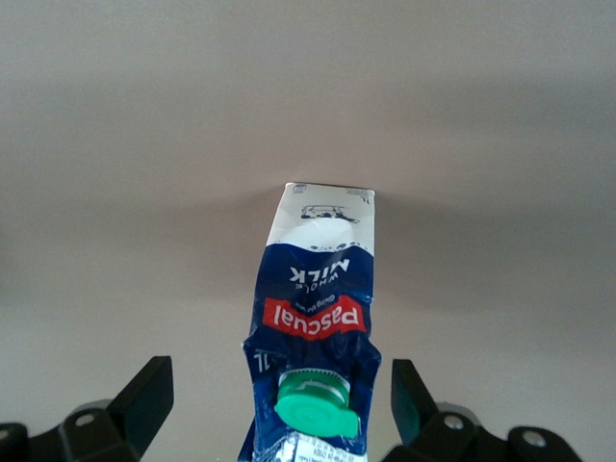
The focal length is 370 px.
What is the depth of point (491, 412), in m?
0.428
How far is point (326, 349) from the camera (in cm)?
16.7
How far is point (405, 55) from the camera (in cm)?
25.9
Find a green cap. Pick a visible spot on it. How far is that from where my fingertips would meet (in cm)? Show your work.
Where the fingertips would meet: at (285, 368), depth ≈ 16.4 cm
Green cap: at (313, 395), depth ≈ 15.0 cm
Forward = object depth - fingertip depth = 15.0 - 16.4 = -1.4 cm
Right of the fingertips ≈ 1.2 cm
Down from the fingertips ≈ 0.6 cm
Straight-line distance = √(forward² + right² + down²) = √((-1.4)² + 1.2² + 0.6²) = 1.9 cm
